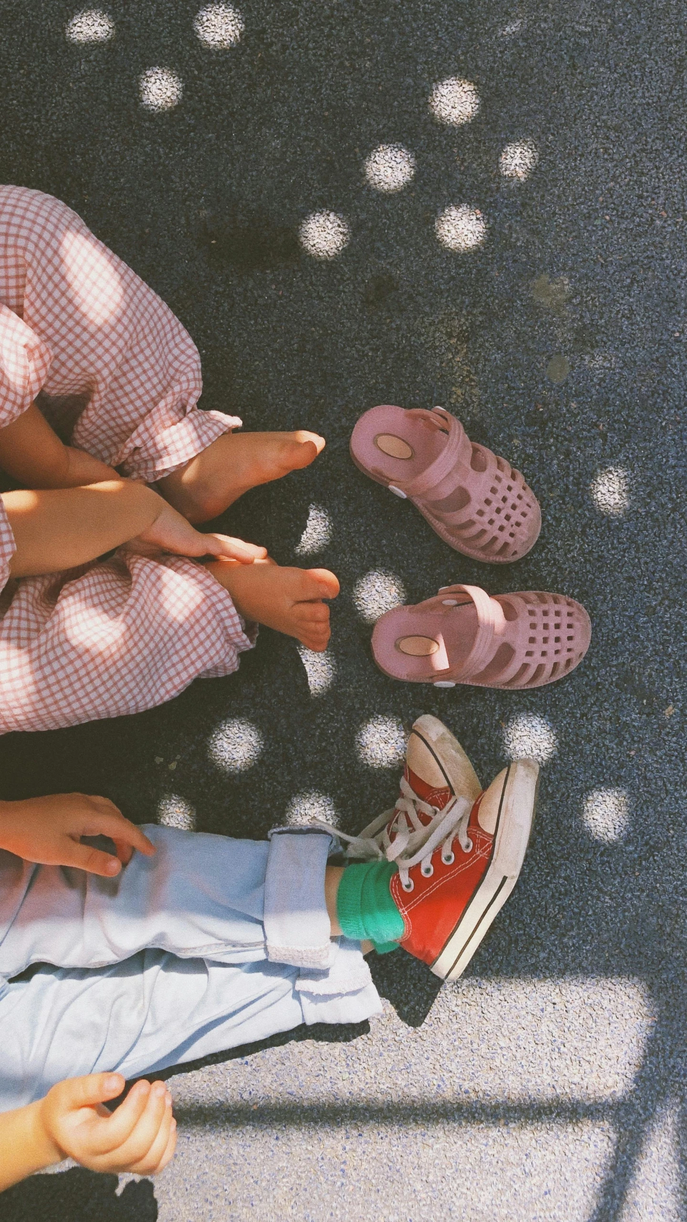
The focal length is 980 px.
Along its longest axis, the rolled denim cuff located at (297, 899) measures 0.11 m.
Physically, the red high-top sneaker located at (466, 873) is about 0.19 m in length.
The longest side of the pink sandal located at (482, 639) is approximately 0.19 m.
The pink sandal located at (482, 639) is roughly 0.09 m across.
